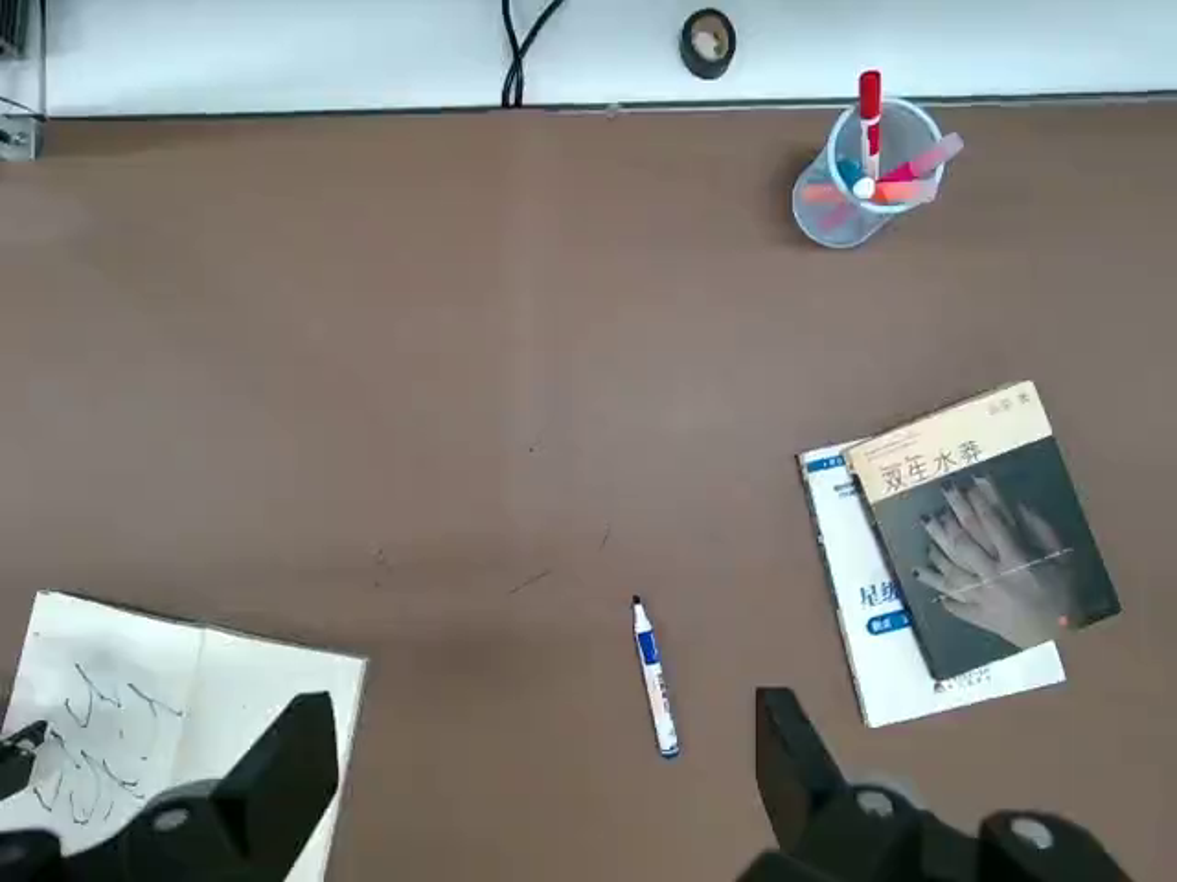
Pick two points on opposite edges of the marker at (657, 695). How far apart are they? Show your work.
Physical size ≈ 13.6 cm
Edges: (636, 597), (671, 757)
Size in the image = √((671 − 636)² + (757 − 597)²) = 164 px
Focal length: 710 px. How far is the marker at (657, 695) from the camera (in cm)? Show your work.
Distance from the camera = focal length × physical size ÷ size in the image = 710 × 13.6 ÷ 164 = 58.9 cm
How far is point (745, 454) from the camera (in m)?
0.62
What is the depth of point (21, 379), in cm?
61.8
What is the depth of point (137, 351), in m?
0.62
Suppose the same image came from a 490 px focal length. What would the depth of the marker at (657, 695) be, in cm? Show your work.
Distance from the camera = focal length × physical size ÷ size in the image = 490 × 13.6 ÷ 164 = 40.6 cm
